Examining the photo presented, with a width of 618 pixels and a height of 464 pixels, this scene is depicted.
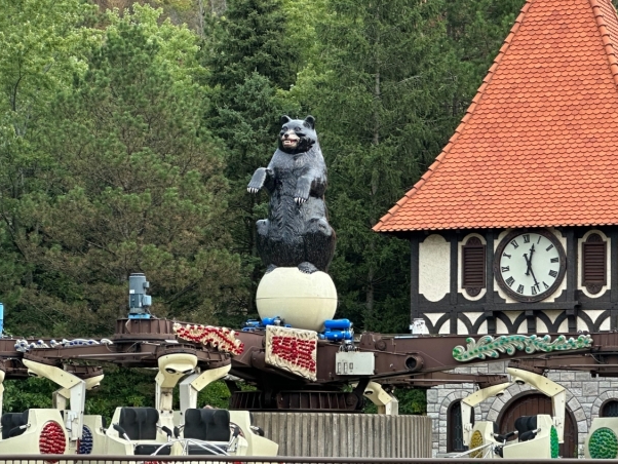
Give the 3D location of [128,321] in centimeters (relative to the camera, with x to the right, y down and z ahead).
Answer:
(-253, 126, 2599)

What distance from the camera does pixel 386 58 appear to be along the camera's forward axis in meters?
48.8

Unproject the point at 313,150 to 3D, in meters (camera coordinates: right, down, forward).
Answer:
(0.08, -1.33, 30.05)

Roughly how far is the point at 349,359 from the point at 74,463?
9.28 meters

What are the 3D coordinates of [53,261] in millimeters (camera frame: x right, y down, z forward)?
(-5742, 660, 41781)

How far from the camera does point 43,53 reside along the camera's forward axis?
2029 inches

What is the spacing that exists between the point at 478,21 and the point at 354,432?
2647cm

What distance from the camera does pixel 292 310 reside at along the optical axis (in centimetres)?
2904

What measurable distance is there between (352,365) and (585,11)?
52.8 feet

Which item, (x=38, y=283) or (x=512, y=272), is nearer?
(x=512, y=272)

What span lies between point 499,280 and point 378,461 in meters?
20.2

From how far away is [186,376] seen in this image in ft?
87.9

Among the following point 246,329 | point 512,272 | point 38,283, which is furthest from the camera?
point 38,283

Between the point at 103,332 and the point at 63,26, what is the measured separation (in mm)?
16589

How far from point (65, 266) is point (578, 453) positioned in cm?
1231

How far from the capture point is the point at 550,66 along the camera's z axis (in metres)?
41.4

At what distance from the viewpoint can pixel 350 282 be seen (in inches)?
1932

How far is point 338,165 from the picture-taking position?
4751cm

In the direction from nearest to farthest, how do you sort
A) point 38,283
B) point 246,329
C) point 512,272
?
point 246,329 → point 512,272 → point 38,283

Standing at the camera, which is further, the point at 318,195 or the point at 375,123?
the point at 375,123

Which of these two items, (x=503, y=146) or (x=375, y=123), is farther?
(x=375, y=123)

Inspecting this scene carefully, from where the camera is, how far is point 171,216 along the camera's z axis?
139ft

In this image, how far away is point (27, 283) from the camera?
45.3 meters
